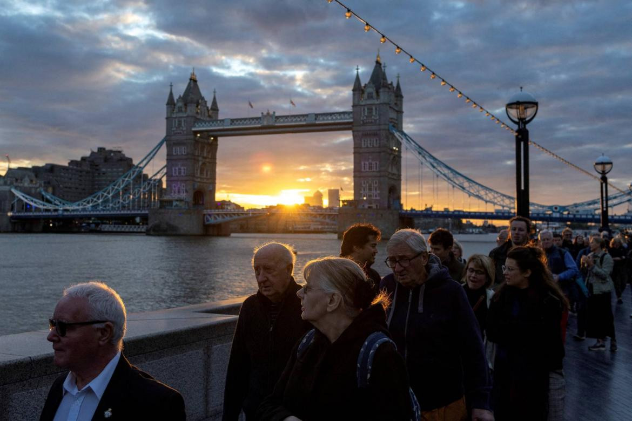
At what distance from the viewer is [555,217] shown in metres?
43.3

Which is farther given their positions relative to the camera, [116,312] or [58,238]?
[58,238]

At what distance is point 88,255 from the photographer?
32.0 meters

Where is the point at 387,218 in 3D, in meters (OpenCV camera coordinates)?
(6.90, 0.81, 54.66)

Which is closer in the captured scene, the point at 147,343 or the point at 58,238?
the point at 147,343

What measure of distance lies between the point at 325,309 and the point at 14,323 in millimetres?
12366

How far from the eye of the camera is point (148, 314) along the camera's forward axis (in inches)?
156

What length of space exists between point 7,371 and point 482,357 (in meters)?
2.05

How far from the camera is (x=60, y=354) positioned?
167 cm

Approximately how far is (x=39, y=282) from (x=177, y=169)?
49.3 metres

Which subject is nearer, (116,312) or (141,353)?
(116,312)

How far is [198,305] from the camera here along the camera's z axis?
15.7 ft

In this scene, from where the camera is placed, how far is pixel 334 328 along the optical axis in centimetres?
178

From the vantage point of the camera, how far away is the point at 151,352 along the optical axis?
3.13 m

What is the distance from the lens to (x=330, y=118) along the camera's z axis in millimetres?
58656

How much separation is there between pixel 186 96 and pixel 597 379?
69.4 m

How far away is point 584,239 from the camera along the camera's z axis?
11.2 m

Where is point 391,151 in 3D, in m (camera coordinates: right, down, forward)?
(7.96, -6.19, 59.47)

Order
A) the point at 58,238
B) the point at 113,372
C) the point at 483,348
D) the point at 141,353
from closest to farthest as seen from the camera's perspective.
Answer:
the point at 113,372 → the point at 483,348 → the point at 141,353 → the point at 58,238

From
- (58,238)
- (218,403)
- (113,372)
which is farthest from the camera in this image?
(58,238)

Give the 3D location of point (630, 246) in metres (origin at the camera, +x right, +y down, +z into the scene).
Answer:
(7.42, 0.85, 13.27)

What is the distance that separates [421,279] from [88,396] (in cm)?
149

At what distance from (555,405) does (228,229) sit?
67.8 meters
